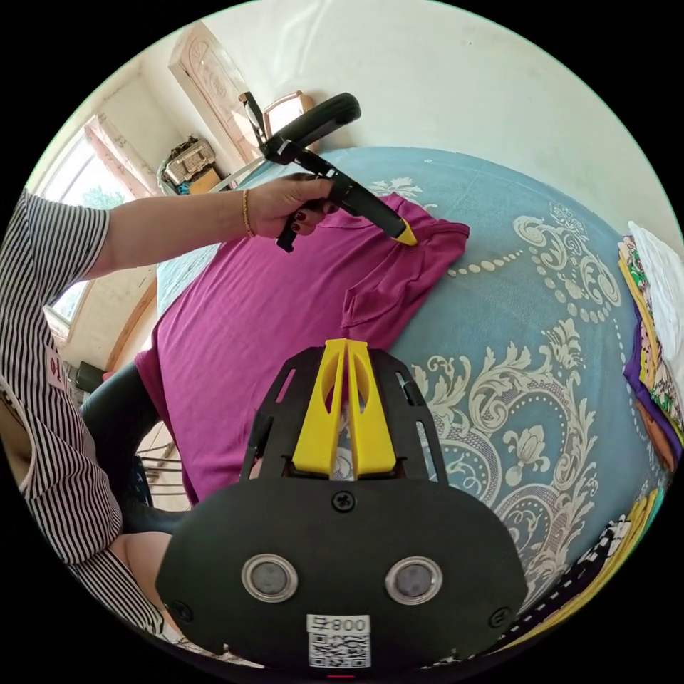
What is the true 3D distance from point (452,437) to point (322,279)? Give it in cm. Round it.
It comes to 29 cm.
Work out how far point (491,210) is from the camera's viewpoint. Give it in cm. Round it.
About 28 cm from the camera.
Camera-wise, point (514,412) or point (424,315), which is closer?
Point (514,412) sits closer.
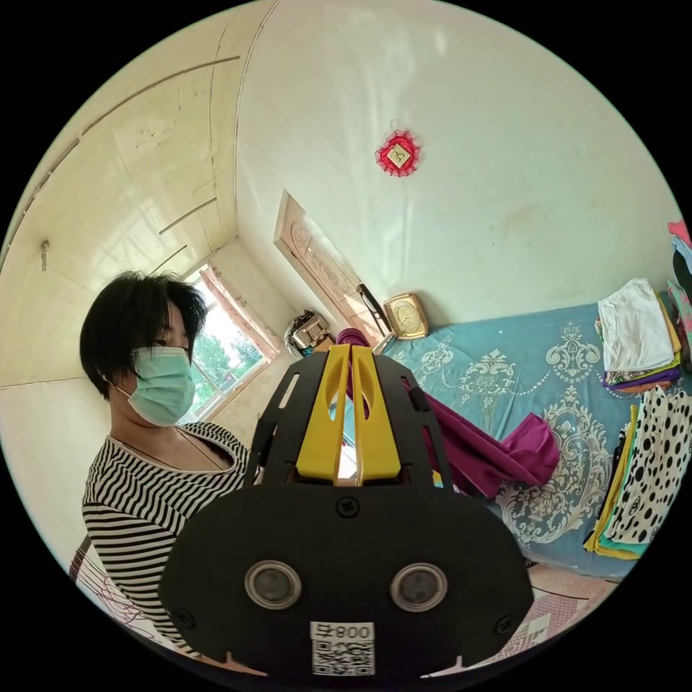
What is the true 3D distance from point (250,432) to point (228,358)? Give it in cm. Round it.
It comes to 161 cm.
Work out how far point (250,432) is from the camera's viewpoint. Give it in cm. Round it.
About 376 cm from the camera.
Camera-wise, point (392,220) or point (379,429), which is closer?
Point (379,429) sits closer.
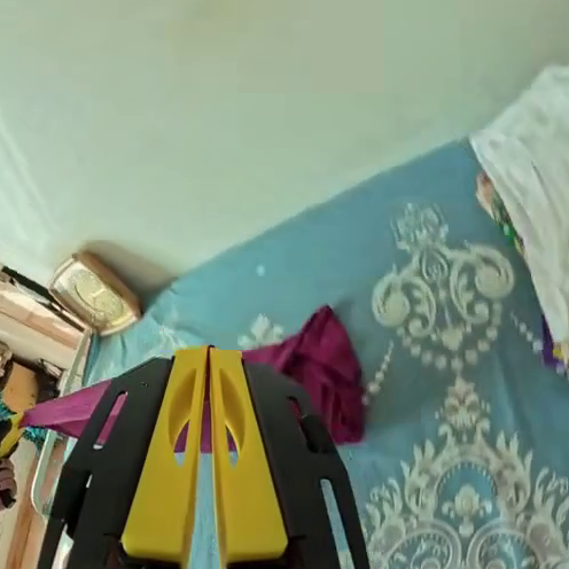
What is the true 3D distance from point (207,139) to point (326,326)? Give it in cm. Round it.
It comes to 57 cm.
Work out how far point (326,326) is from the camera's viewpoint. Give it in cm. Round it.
About 68 cm from the camera.
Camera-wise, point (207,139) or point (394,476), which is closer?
Point (394,476) sits closer.
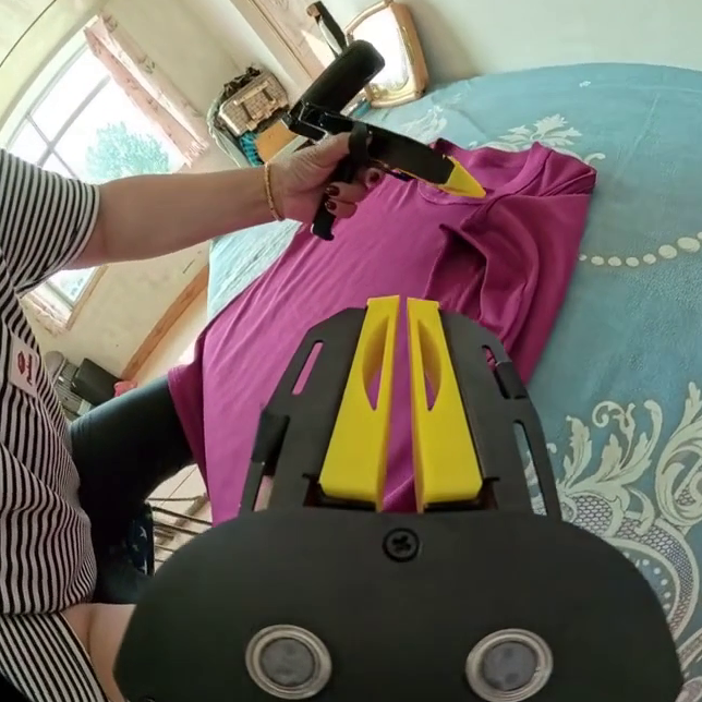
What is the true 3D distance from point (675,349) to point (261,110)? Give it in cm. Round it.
It comes to 309 cm.
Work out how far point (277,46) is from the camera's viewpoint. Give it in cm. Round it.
About 163 cm from the camera.
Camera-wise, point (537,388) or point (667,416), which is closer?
Point (667,416) sits closer.
